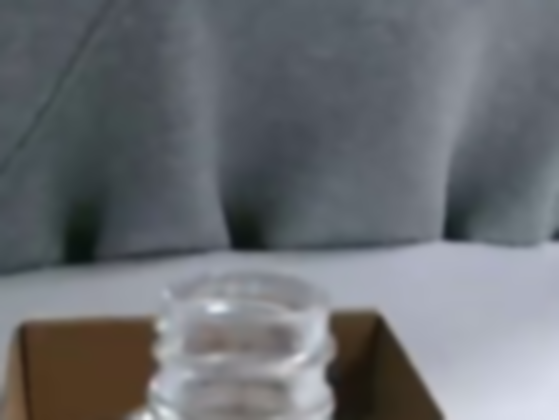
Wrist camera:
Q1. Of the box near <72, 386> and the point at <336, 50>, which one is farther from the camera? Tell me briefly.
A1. I think the point at <336, 50>.

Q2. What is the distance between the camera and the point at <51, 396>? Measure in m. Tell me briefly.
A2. Roughly 0.411 metres from the viewpoint.

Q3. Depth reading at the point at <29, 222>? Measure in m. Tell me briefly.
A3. Approximately 0.499 metres.

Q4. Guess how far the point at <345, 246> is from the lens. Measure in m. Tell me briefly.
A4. About 0.574 metres.

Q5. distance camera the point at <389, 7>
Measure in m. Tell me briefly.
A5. Roughly 0.495 metres.

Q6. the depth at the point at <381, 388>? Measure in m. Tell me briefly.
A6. 0.410 metres, roughly.

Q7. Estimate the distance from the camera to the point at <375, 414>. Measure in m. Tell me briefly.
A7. I'd estimate 0.415 metres.

